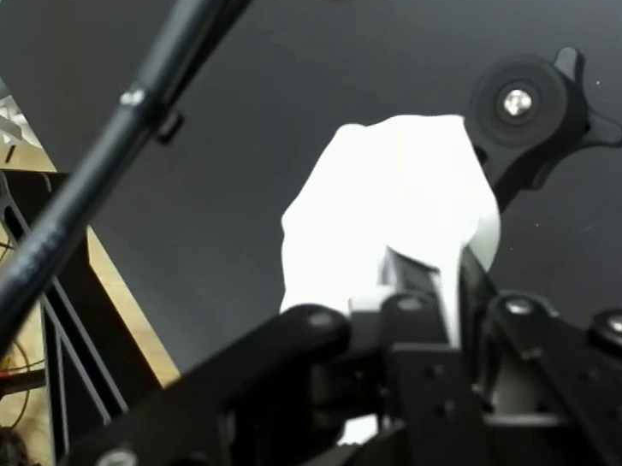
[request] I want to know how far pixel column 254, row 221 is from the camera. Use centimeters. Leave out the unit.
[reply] 51
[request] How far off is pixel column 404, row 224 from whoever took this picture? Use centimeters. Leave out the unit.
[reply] 16
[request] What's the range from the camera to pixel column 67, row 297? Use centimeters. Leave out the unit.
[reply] 34
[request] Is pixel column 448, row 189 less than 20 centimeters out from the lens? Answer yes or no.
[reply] Yes.
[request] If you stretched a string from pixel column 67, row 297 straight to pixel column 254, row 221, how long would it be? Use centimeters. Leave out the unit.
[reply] 20
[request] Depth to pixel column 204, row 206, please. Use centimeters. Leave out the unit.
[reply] 54
